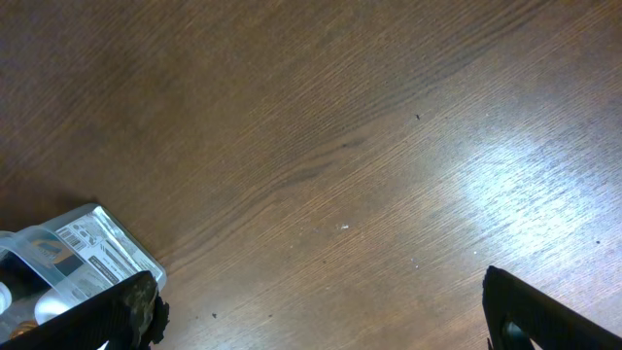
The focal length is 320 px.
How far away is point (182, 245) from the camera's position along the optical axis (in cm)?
32.2

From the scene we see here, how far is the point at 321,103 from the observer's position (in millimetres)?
279

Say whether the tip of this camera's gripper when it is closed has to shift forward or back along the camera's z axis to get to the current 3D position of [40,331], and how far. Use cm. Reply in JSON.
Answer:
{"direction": "back", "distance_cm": 3.5}

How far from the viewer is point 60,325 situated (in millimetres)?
61

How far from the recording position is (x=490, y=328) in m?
0.085

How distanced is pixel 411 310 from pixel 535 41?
0.279m

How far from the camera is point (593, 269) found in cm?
31.5

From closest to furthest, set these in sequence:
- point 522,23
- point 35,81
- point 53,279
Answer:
point 53,279 < point 522,23 < point 35,81

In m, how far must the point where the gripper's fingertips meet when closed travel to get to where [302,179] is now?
0.206

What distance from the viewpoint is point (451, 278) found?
323mm

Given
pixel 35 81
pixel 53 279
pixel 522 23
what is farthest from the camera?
pixel 35 81

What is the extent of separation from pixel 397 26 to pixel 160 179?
0.254 m

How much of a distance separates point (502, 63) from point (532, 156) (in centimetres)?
8.9

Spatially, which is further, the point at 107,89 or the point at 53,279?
the point at 107,89

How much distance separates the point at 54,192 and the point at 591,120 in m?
0.507

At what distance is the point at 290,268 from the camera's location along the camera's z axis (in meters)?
0.326

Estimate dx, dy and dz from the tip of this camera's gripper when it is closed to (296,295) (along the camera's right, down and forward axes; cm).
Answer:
(-1.2, 9.4, 24.0)

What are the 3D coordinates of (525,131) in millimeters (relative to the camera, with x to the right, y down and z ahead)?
(194, -38, 280)

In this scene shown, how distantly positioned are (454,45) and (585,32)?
0.345 feet

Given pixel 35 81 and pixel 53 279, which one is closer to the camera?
pixel 53 279

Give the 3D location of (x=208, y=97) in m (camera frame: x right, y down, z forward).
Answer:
(-0.089, -0.068, 0.281)

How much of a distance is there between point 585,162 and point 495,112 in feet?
0.327

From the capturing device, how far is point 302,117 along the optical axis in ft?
0.928

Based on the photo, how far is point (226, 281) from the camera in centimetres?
33.2

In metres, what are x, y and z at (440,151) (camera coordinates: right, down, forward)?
(0.121, -0.021, 0.287)

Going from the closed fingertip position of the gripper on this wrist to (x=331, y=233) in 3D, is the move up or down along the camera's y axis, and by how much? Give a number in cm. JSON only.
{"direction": "down", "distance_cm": 2.5}

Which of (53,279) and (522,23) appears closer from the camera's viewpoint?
(53,279)
